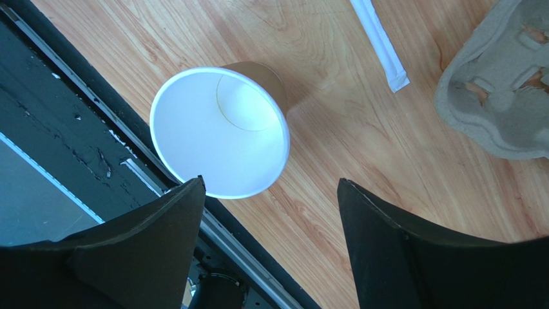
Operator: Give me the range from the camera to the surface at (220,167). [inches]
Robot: Around 8.2 in.
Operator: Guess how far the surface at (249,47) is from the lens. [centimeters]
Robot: Around 23.1 cm.
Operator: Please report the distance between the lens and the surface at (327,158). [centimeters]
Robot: Around 26.7 cm.
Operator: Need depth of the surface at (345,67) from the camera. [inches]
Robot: Around 8.9 in.
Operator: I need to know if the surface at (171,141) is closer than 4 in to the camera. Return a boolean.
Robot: False
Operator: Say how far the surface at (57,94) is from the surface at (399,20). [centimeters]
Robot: Around 32.6 cm.
